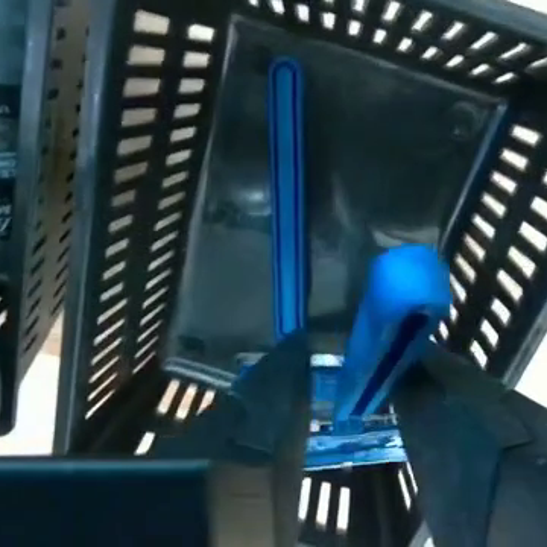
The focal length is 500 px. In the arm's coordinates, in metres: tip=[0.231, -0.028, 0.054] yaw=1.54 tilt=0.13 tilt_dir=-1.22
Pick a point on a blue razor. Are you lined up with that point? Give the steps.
Blue razor: pixel (385, 328)
Spot straight below the gripper: (368, 253)
Gap right in the image ≈ 0.004 m
Gap up in the image ≈ 0.022 m (as if seen from straight overhead; perspective puts the point's pixel below the landing spot)
Image right, in the arm's axes = (cos(yaw), sin(yaw)) = (cos(1.54), sin(1.54)) = (0.031, 1.000)
Image up, in the arm's axes = (-sin(yaw), cos(yaw)) = (-1.000, 0.031)
Move = gap right × image right + gap up × image up = 0.004 × (0.031, 1.000) + 0.022 × (-1.000, 0.031) = (-0.022, 0.005) m
Target = tip + move = (0.231, -0.028) + (-0.022, 0.005) = (0.209, -0.023) m
Distance to move = √((-0.022)² + 0.005²) = 0.023 m
Lined up (within 0.02 m)? 0.023 ≥ 0.02, so no
